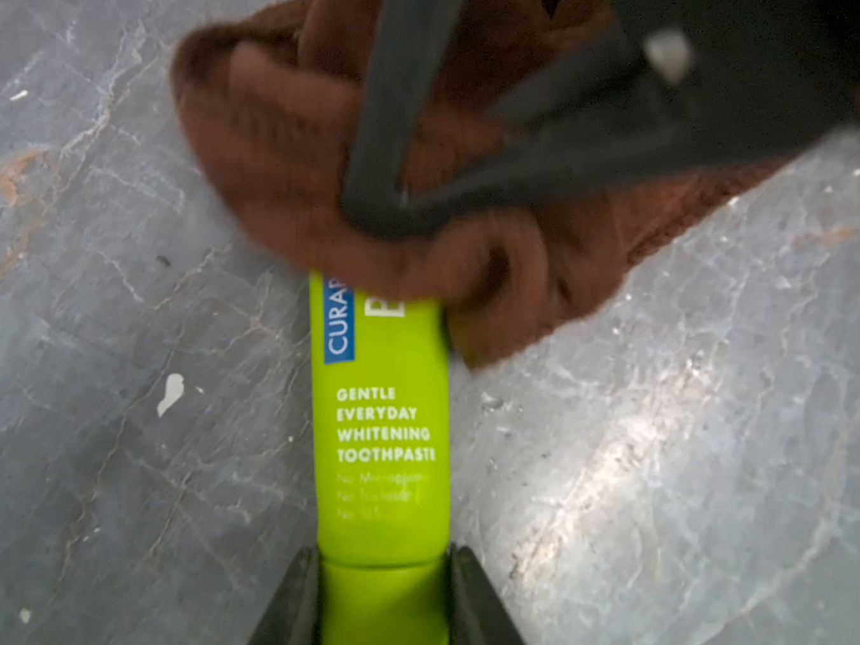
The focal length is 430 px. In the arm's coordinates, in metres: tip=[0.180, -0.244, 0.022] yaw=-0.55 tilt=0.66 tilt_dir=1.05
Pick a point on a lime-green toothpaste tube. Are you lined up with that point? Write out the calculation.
Lime-green toothpaste tube: pixel (380, 440)
Spot straight below the gripper: (383, 566)
Gap right in the picture ≈ 0.000 m
Gap up in the picture ≈ 0.026 m
Picture right, in the arm's axes = (cos(yaw), sin(yaw)) = (cos(-0.55), sin(-0.55)) = (0.853, -0.523)
Picture up, in the arm's axes = (-sin(yaw), cos(yaw)) = (0.523, 0.853)
Move = gap right × picture right + gap up × picture up = 0.000 × (0.853, -0.523) + 0.026 × (0.523, 0.853) = (0.014, 0.022) m
New position = tip + move = (0.180, -0.244) + (0.014, 0.022) = (0.194, -0.222) m
Length of the move = √(0.014² + 0.022²) = 0.026 m
Lined up (within 0.02 m)? 0.026 ≥ 0.02, so no
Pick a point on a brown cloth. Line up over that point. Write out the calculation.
Brown cloth: pixel (279, 138)
Spot straight below the gripper: (383, 566)
Gap right in the picture ≈ -0.022 m
Gap up in the picture ≈ 0.085 m
Picture right, in the arm's axes = (cos(yaw), sin(yaw)) = (cos(-0.55), sin(-0.55)) = (0.853, -0.523)
Picture up, in the arm's axes = (-sin(yaw), cos(yaw)) = (0.523, 0.853)
Move = gap right × picture right + gap up × picture up = -0.022 × (0.853, -0.523) + 0.085 × (0.523, 0.853) = (0.026, 0.084) m
New position = tip + move = (0.180, -0.244) + (0.026, 0.084) = (0.206, -0.160) m
Length of the move = √(0.026² + 0.084²) = 0.088 m
Lined up before the move (within 0.02 m)? 0.088 ≥ 0.02, so no
